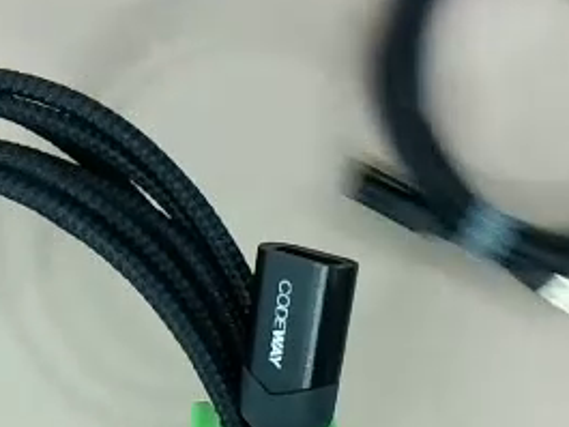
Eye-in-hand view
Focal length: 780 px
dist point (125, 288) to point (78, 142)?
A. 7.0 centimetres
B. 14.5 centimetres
B. 14.5 centimetres
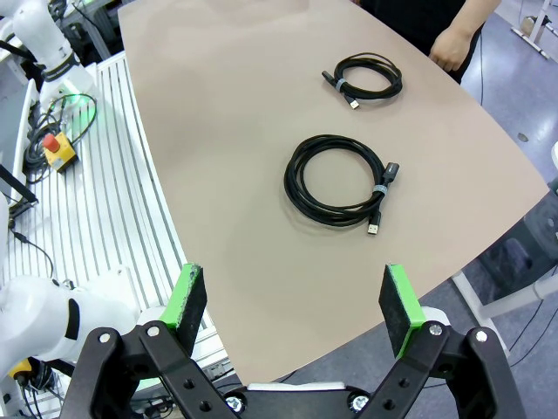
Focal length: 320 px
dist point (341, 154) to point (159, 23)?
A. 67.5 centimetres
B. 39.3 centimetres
A. 67.5 centimetres
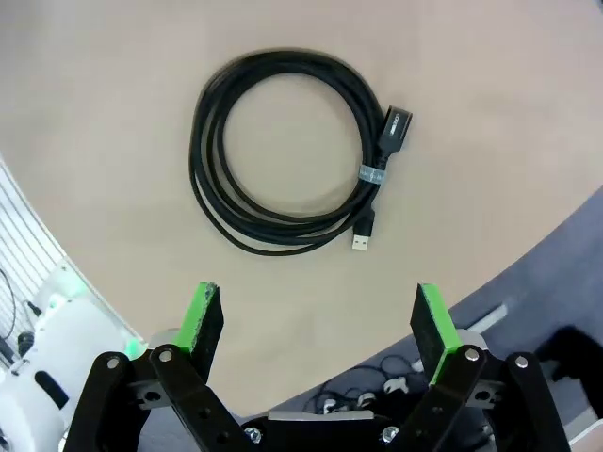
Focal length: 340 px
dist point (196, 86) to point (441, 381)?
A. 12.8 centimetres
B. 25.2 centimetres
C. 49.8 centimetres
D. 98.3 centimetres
B. 25.2 centimetres
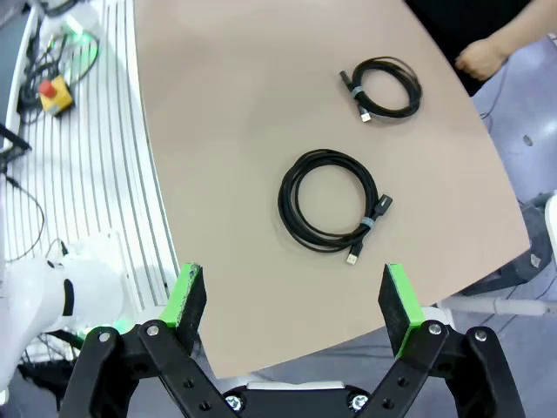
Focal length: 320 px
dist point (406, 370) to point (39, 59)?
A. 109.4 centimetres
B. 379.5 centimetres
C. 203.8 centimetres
A. 109.4 centimetres
